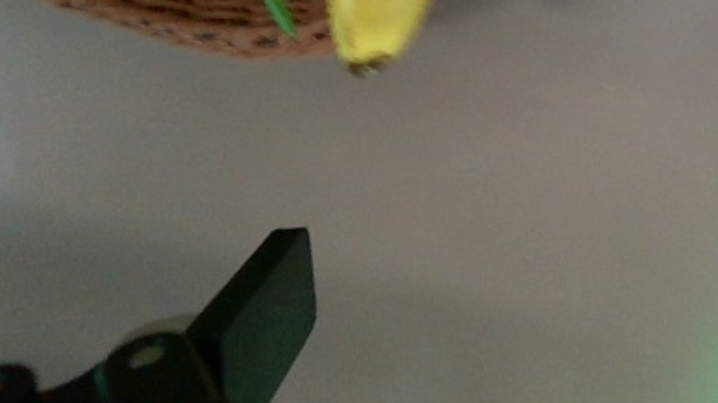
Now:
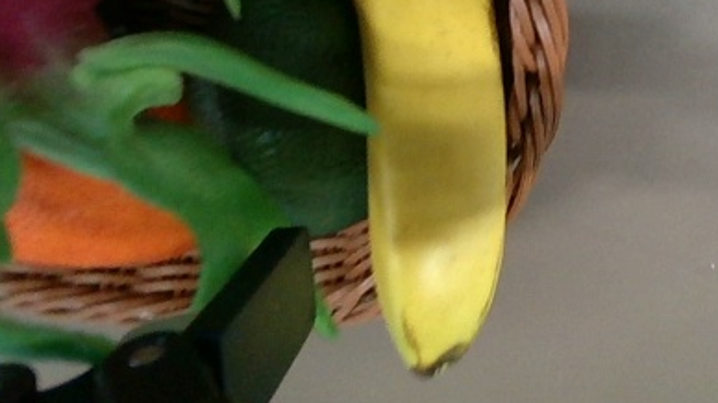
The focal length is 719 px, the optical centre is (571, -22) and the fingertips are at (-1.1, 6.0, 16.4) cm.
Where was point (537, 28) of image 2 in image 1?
out of view
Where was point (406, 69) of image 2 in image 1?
out of view
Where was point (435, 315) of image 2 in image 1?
[371, 25]
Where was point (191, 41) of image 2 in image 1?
out of view
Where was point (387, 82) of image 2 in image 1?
out of view
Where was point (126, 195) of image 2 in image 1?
out of view
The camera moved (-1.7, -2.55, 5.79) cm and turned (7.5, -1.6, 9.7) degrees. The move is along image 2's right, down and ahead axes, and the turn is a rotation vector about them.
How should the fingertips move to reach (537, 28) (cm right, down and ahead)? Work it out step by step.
Match in image 1: out of view, so can't triangulate
Depth by eye ≈ 17.8 cm
Right of the camera = (x − centre x) × depth / focal length = (537 − 571) × 17.8 / 719 = -0.8 cm
Down from the camera = (y − centre y) × depth / focal length = (28 − (-22)) × 17.8 / 719 = 1.2 cm
Offset = (right, down, depth) − fingertips = (-0.8, 1.2, 17.8) − (-1.1, 6.0, 16.4) = (0.3, -4.8, 1.4) cm
Between the fingers? no
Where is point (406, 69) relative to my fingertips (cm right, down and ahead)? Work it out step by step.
Match in image 1: out of view, so can't triangulate
Depth by eye ≈ 17.0 cm
Right of the camera = (x − centre x) × depth / focal length = (406 − 571) × 17.0 / 719 = -3.9 cm
Down from the camera = (y − centre y) × depth / focal length = (69 − (-22)) × 17.0 / 719 = 2.2 cm
Offset = (right, down, depth) − fingertips = (-3.9, 2.2, 17.0) − (-1.1, 6.0, 16.4) = (-2.8, -3.8, 0.6) cm
Between the fingers? no
